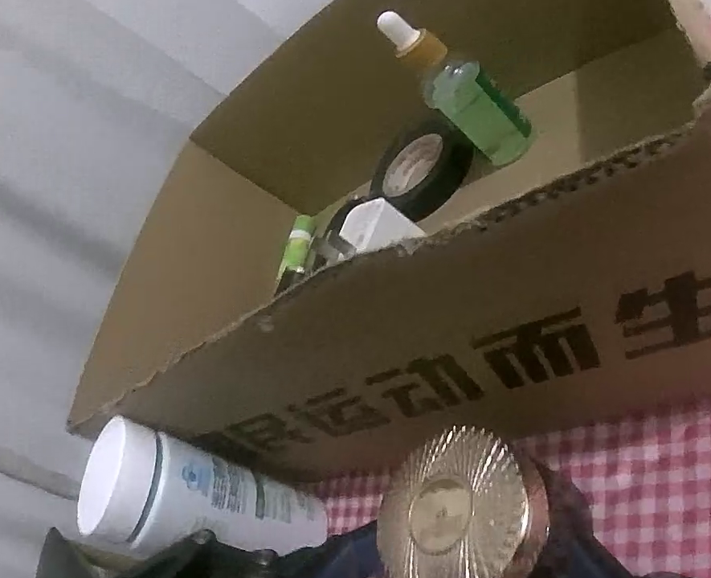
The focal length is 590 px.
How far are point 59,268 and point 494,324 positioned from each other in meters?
1.260

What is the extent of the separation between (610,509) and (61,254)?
1281mm

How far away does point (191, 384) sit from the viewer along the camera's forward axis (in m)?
0.199

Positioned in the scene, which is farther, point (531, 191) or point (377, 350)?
point (377, 350)

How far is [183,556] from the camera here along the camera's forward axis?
0.185m

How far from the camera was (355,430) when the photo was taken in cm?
21.8

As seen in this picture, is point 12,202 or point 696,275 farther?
point 12,202

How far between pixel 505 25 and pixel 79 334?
1152 millimetres

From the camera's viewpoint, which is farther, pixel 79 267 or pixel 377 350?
pixel 79 267

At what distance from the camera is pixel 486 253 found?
122mm

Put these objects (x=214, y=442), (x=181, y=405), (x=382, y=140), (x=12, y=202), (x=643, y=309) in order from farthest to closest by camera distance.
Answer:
(x=12, y=202)
(x=382, y=140)
(x=214, y=442)
(x=181, y=405)
(x=643, y=309)

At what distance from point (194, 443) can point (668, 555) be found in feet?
0.643

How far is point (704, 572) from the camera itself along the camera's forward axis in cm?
13.4

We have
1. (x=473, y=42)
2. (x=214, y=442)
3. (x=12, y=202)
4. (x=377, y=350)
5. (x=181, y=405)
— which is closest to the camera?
(x=377, y=350)

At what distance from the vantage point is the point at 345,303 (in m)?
0.146

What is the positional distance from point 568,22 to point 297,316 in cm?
23.1

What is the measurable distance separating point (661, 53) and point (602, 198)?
0.217 meters

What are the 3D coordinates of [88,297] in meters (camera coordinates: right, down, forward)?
(-0.587, -0.003, 1.239)

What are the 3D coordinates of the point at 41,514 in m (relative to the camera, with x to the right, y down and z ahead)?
(-0.637, 0.400, 1.014)

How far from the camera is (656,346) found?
14.2cm

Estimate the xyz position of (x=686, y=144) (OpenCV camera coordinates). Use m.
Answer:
(0.053, -0.026, 0.088)

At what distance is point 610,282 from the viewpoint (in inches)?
4.84

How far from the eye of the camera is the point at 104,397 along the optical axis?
0.987 feet
